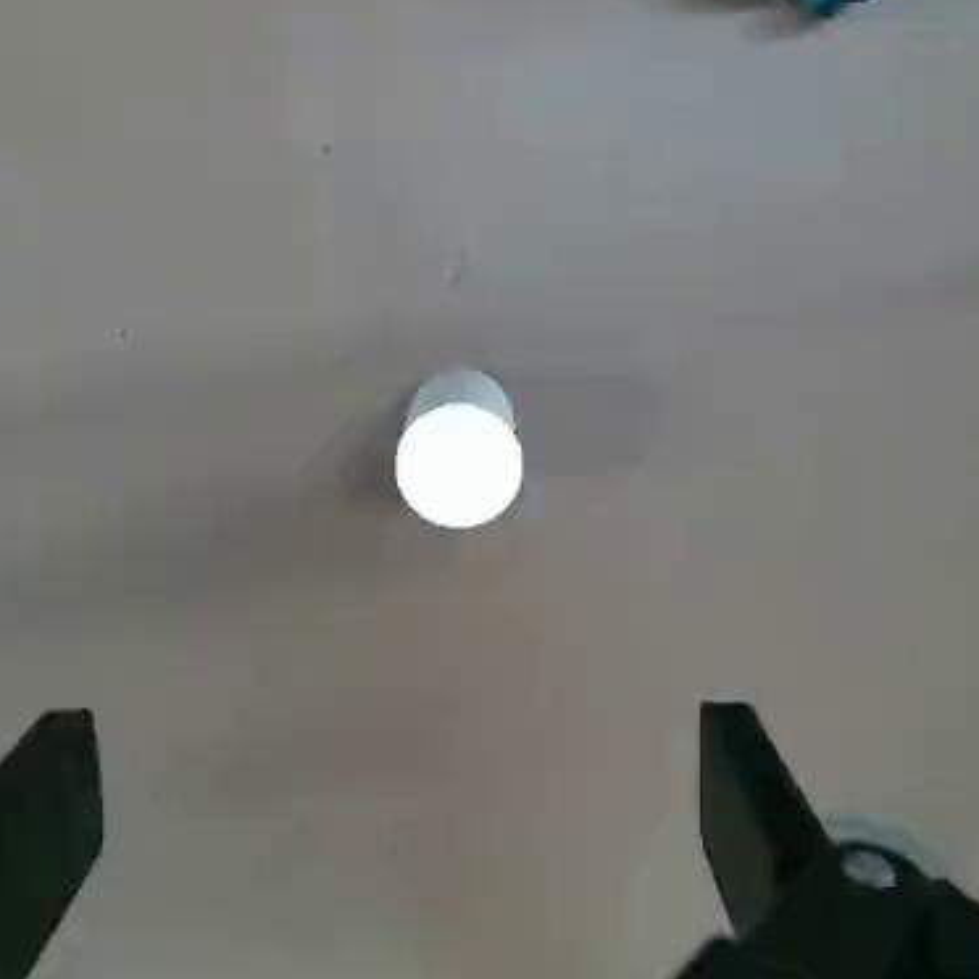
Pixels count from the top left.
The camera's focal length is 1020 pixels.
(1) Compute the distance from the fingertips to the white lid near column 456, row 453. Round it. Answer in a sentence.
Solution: The separation between the fingertips and the white lid near column 456, row 453 measures 30cm.
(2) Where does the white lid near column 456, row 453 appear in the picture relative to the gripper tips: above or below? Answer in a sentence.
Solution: The white lid near column 456, row 453 appears above the gripper tips in the picture.
